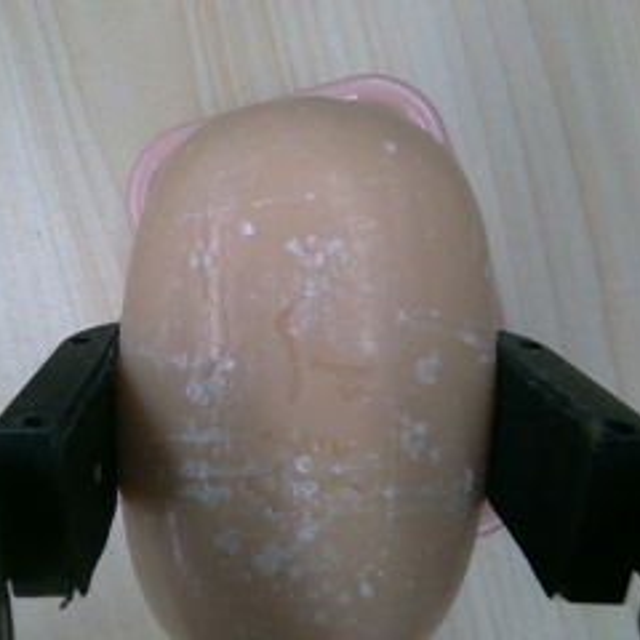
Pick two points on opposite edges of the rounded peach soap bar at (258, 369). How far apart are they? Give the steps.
Real size: about 5.1 cm
Edge pixels: (121, 369), (492, 369)
Size in pixels = 492 - 121 = 371 px
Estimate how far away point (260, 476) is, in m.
0.072
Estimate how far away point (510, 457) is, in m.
0.081
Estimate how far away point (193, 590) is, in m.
0.077
